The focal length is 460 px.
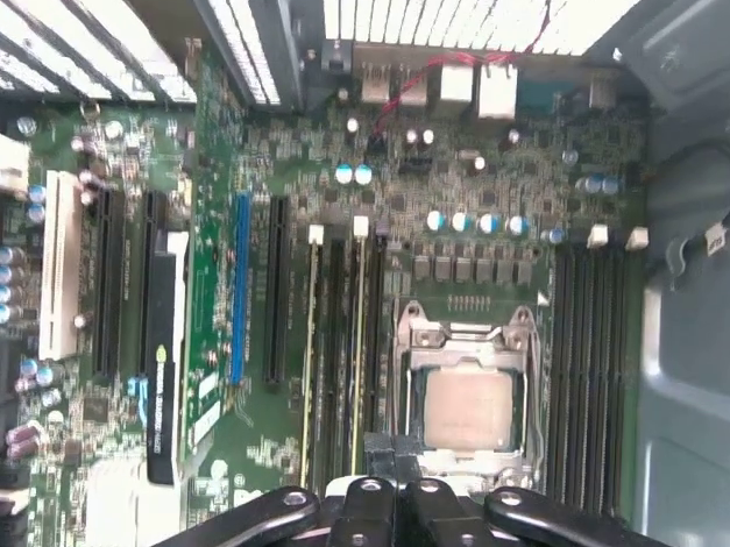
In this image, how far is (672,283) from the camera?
0.733 feet

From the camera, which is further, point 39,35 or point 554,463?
point 554,463

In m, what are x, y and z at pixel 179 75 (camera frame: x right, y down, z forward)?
(-0.078, -0.084, 0.194)

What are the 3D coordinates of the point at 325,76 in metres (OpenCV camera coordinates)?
(-0.019, -0.093, 0.218)

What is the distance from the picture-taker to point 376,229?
0.697 feet

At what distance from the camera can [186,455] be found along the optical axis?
16.4 centimetres

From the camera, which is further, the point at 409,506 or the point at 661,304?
the point at 661,304

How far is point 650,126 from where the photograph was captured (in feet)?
0.78

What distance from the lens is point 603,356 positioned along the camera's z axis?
232 mm

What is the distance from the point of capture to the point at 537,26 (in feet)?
0.59

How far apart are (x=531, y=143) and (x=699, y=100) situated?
2.85 inches

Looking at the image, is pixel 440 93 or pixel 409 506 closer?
pixel 409 506

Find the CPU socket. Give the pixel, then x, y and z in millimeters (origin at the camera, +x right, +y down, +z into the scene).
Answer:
(468, 399), at (51, 62, 225)

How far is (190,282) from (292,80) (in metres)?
0.10

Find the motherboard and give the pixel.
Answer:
(456, 177)

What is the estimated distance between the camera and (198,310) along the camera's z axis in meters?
0.17

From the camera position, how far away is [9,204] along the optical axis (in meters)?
0.22

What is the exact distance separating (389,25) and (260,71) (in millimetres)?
55

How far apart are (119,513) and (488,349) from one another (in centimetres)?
19.2
